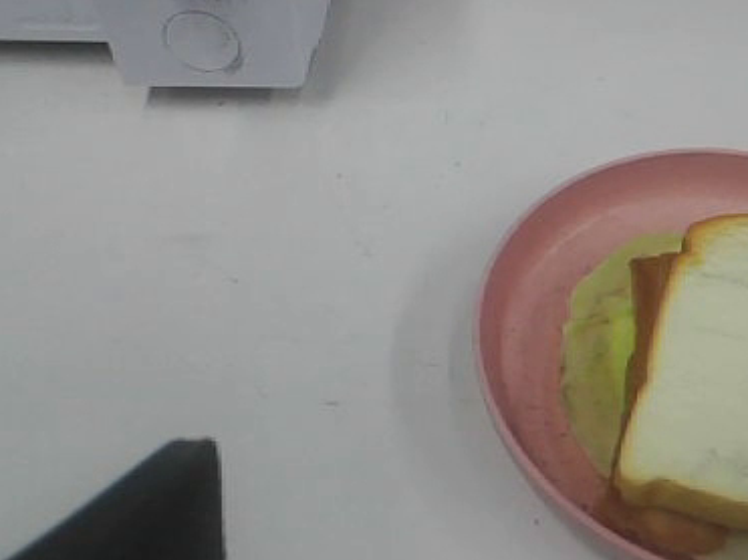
Q1. From the fingertips, how far forward (along the gripper axis) is the round button at pixel (x=200, y=39) (centimeters)? Tell me briefly.
A1. It's 39.5 centimetres.

Q2. In this picture, the pink plate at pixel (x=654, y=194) is left of the gripper or right? Tell me briefly.
A2. Right for the pink plate.

Q3. Which way is the round button at pixel (x=200, y=39) from the fingertips, left or right, and how far (centimeters)? Tell me briefly.
A3. 14.3 centimetres left or so.

Q4. Forward distance along the approach axis, fingertips to the pink plate (centimeters)? Tell me briefly.
A4. 34.1 centimetres from the fingertips.

